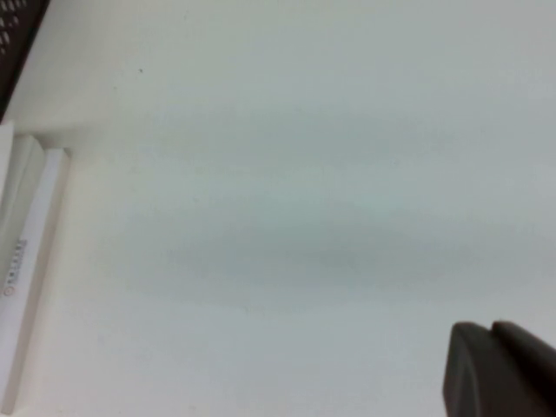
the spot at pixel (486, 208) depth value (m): 0.372
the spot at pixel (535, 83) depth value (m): 0.430
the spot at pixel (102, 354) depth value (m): 0.322
